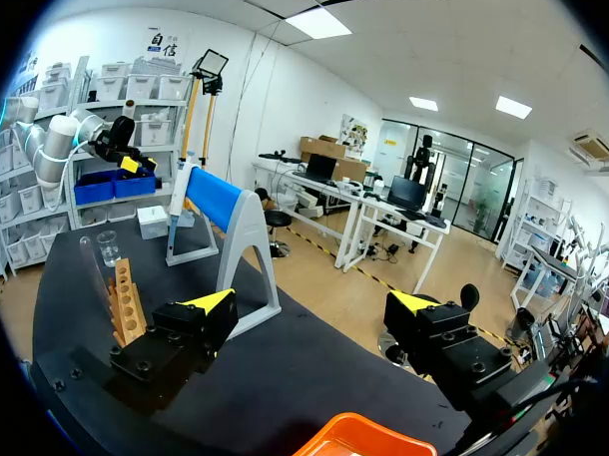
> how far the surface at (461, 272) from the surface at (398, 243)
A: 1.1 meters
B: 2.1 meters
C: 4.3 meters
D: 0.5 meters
A
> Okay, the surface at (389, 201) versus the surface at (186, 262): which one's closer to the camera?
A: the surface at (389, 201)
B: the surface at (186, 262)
B
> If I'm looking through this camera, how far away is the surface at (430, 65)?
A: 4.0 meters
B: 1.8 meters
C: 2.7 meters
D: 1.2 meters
B
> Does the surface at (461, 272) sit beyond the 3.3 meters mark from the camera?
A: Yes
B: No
B
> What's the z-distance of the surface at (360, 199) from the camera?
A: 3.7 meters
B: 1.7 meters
B
